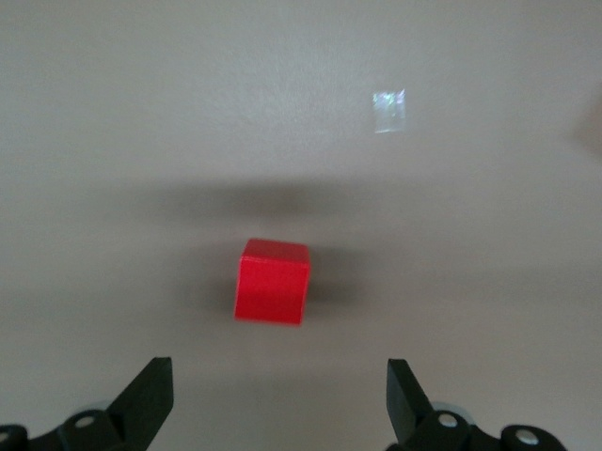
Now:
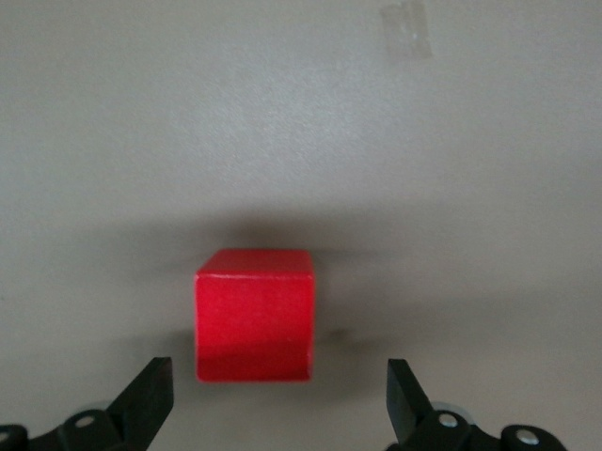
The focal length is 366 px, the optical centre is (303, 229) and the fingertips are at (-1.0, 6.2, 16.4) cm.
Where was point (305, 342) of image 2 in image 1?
[300, 304]
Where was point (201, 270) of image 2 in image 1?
[243, 253]
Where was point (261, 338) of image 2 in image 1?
[275, 298]
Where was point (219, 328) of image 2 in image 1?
[251, 291]
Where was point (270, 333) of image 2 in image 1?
[281, 296]
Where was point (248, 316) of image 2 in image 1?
[269, 285]
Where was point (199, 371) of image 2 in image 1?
[236, 313]
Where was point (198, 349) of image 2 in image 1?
[237, 301]
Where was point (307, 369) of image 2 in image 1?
[299, 319]
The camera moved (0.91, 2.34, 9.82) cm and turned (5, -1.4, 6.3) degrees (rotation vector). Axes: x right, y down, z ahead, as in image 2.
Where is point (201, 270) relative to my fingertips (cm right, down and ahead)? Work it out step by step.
Match in image 1: (243, 253)
Lens distortion: small
Corrected for the turn = (243, 253) rotated by (-5, 1.4, -6.3) degrees = (256, 291)
Shift in x = 256 - 201 = 55 px
Pixels from centre = 256 - 303 = -47 px
Depth = (focal length × move right - pixels from centre × move ahead) / shift = (366 × 0.91 - (-47) × 9.82) / 55 = (333.06 - (-461.54)) / 55 = 794.6 / 55 = 14.4 cm
Right of the camera = (x - centre x) × depth / focal length = (201 - 303) × 14.4 / 366 = -4.0 cm
Down from the camera = (y - centre y) × depth / focal length = (270 - 229) × 14.4 / 366 = 1.6 cm
From the fingertips = (right, down, depth) - fingertips = (-4.0, 1.6, 14.4) - (-1.0, 6.2, 16.4) = (-3.0, -4.6, -2.0) cm
If I closed now, would that point be between the fingertips? no
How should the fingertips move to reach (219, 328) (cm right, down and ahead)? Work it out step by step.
Match in image 1: (251, 291)
Lens distortion: small
Corrected for the turn = (251, 291) rotated by (-5, 1.4, -6.3) degrees = (268, 329)
Shift in x = 268 - 219 = 49 px
Pixels from centre = 268 - 303 = -35 px
Depth = (focal length × move right - pixels from centre × move ahead) / shift = (366 × 0.91 - (-35) × 9.82) / 49 = (333.06 - (-343.7)) / 49 = 676.76 / 49 = 13.8 cm
Right of the camera = (x - centre x) × depth / focal length = (219 - 303) × 13.8 / 366 = -3.2 cm
Down from the camera = (y - centre y) × depth / focal length = (328 - 229) × 13.8 / 366 = 3.7 cm
From the fingertips = (right, down, depth) - fingertips = (-3.2, 3.7, 13.8) - (-1.0, 6.2, 16.4) = (-2.2, -2.5, -2.6) cm
If I closed now, would that point be between the fingertips? no
